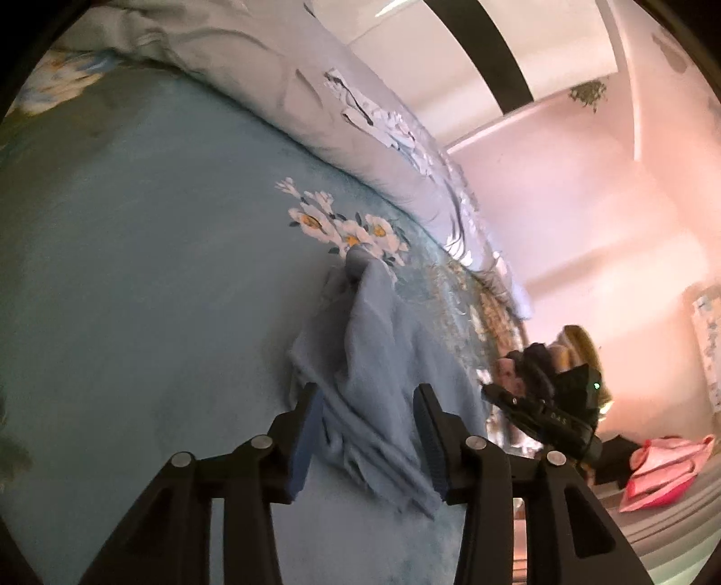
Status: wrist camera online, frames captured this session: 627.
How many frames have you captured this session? I have captured 627 frames this session.
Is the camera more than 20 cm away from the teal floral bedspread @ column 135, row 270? No
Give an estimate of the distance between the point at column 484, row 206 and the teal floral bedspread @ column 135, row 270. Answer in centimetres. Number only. 312.2
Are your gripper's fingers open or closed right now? They're open.
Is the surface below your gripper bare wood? No, it's fabric.
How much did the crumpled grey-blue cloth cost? I can't tell from the photo.
